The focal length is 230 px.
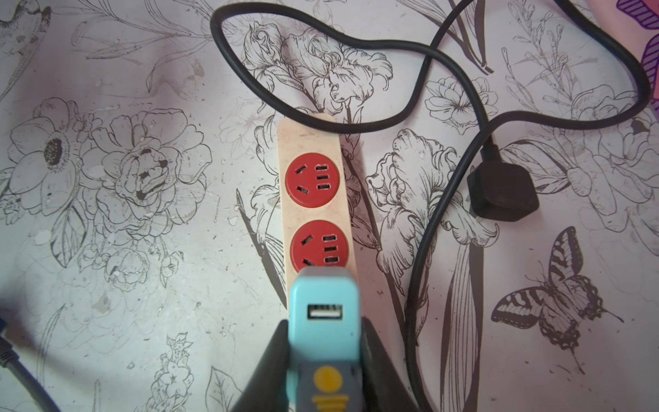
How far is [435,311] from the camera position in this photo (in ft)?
0.553

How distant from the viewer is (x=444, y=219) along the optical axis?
18.4 centimetres

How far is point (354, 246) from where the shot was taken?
178 millimetres

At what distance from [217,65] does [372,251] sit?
0.208 m

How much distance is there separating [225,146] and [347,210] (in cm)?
11.7

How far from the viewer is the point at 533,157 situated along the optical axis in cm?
19.7

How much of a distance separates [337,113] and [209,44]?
0.454ft

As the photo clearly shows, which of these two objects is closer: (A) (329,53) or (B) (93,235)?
(B) (93,235)

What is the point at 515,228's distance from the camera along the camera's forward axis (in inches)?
7.24

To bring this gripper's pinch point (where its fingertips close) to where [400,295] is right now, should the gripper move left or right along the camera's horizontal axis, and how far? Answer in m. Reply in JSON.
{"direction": "right", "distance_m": 0.056}

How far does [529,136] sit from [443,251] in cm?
12.6

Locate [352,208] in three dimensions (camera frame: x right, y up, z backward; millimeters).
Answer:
(23, -5, -184)

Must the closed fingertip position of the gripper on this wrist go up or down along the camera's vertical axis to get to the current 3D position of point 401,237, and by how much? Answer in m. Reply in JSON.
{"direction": "up", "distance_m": 0.025}

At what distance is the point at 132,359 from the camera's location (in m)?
0.159

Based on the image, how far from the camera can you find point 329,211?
0.154 metres

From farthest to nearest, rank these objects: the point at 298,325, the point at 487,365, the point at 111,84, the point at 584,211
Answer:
the point at 111,84 → the point at 584,211 → the point at 487,365 → the point at 298,325

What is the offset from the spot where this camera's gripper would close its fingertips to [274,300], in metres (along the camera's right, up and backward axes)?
(-0.036, -0.016, -0.073)

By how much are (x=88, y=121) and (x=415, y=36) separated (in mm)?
304

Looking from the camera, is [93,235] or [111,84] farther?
[111,84]

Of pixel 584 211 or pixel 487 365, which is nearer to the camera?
pixel 487 365

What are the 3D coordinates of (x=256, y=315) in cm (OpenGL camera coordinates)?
(-4.8, -7.6, -16.6)

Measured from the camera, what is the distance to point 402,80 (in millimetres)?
212

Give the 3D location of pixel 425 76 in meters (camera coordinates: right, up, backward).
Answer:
(0.091, 0.105, -0.208)

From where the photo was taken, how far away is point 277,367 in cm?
7.1

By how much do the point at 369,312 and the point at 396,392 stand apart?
11.1 cm

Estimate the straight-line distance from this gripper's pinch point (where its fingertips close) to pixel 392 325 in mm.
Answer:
91

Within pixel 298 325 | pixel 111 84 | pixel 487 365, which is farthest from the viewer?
pixel 111 84
